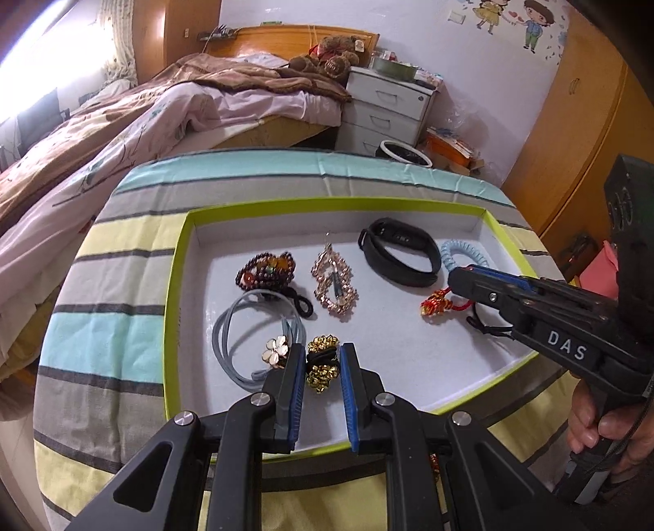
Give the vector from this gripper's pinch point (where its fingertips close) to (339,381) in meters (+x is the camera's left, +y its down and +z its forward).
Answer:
(-0.008, 0.017, -0.002)

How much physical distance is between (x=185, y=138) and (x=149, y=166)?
1.319ft

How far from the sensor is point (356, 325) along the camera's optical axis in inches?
5.98

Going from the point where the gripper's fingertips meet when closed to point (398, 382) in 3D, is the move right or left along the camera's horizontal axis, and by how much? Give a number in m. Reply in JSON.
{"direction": "right", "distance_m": 0.043}

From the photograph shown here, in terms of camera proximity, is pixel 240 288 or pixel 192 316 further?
pixel 240 288

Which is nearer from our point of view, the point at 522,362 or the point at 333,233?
the point at 522,362

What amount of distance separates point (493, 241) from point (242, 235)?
23.9cm

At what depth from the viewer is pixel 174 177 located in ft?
0.715

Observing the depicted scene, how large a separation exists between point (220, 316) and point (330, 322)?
6.7cm

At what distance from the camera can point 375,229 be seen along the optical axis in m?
0.187

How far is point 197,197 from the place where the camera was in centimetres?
20.6

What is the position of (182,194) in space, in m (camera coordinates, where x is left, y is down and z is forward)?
(0.138, -0.089, 0.206)

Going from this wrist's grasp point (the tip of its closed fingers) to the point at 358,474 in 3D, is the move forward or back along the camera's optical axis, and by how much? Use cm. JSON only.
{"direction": "back", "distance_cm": 2.9}

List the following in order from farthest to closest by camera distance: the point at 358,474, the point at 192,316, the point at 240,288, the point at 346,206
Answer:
the point at 346,206
the point at 240,288
the point at 192,316
the point at 358,474

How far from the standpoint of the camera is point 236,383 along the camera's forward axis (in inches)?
4.72

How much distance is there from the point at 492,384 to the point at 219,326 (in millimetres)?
158

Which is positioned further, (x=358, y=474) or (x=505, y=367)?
(x=505, y=367)

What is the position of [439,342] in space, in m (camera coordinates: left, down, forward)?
(-0.077, 0.038, 0.153)

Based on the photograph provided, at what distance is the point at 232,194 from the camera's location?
0.699 feet

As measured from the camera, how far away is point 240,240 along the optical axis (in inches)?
6.92

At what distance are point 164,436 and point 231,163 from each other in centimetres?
26.4

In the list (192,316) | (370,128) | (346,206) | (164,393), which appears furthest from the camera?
(370,128)

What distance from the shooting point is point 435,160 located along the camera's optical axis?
1165 millimetres

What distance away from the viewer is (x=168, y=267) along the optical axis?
15.5 cm

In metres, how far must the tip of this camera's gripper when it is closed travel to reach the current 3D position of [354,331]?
0.027

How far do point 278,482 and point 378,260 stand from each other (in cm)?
15.0

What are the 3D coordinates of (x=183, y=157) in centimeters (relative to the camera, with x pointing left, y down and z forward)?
(17.0, -15.5, 24.0)
